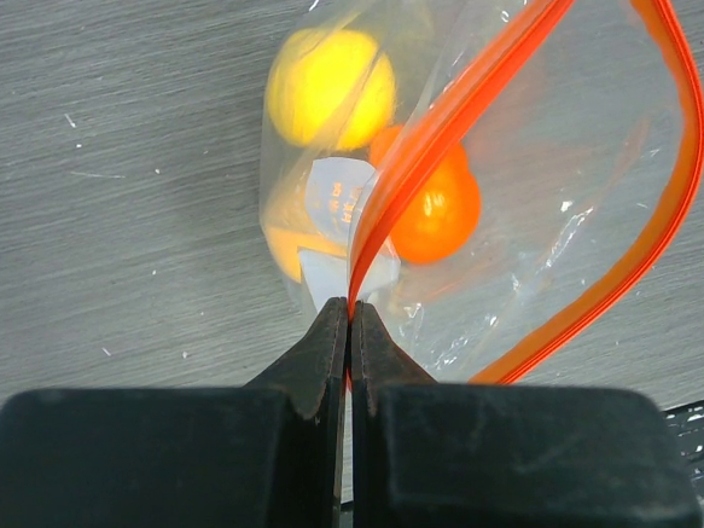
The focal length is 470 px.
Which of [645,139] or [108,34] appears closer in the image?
[108,34]

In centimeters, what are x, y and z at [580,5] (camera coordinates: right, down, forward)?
(17.1, -19.4, 34.7)

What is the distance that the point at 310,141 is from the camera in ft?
0.952

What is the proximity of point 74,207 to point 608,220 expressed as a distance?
0.401 meters

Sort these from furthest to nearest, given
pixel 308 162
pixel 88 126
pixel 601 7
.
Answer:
pixel 601 7 → pixel 88 126 → pixel 308 162

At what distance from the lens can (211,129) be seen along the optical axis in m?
0.334

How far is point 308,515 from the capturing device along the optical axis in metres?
0.061

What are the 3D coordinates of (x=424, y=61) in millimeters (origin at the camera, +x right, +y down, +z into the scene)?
(52, -146, 337)

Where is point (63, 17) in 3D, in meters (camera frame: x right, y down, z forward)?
(-0.196, -0.167, 0.315)

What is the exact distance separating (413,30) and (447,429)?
1.158 ft

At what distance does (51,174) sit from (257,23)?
0.588ft

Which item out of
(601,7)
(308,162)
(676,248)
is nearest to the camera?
(308,162)

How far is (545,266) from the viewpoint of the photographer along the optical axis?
37.2 cm

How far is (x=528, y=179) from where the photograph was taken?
0.361m

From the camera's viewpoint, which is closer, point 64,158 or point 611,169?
point 64,158

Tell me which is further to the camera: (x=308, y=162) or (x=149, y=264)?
(x=149, y=264)

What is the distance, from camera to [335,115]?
0.920 feet

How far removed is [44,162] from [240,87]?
14.7cm

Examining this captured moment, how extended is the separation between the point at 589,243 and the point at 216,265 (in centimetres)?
28.9

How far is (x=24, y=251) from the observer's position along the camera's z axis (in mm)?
333

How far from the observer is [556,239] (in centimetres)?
37.0

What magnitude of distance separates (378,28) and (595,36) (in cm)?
16.7

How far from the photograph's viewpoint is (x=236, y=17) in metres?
0.326
